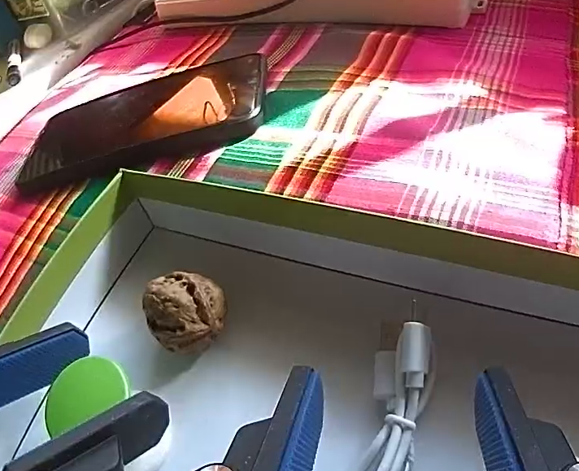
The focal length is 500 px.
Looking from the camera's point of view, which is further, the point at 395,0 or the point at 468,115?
the point at 395,0

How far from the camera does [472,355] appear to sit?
0.482 ft

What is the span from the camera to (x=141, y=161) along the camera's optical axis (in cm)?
26.3

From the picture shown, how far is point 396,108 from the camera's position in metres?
0.239

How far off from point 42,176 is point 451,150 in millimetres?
225

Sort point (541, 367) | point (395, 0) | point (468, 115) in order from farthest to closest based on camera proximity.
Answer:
1. point (395, 0)
2. point (468, 115)
3. point (541, 367)

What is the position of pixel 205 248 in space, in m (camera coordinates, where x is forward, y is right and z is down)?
(0.206, -0.035, 0.005)

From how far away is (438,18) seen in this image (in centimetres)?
28.5

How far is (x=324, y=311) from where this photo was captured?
17.2 centimetres

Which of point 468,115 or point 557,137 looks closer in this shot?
point 557,137

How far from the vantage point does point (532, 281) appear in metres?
0.136

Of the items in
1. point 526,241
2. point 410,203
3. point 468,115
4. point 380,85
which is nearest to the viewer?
point 526,241

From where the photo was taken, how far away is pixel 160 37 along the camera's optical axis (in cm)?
38.5

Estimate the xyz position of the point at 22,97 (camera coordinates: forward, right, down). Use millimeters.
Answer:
(397, -247, -123)

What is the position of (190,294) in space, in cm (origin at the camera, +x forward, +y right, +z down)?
(16.3, -3.3, 1.9)

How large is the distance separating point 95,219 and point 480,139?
0.556 feet

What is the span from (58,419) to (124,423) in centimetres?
3.1

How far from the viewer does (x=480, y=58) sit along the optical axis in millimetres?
260

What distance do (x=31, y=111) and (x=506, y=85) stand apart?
0.348 m

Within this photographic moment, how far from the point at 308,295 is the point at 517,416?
0.099 meters

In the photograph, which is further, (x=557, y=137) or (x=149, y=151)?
(x=149, y=151)

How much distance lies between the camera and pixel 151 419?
0.434ft
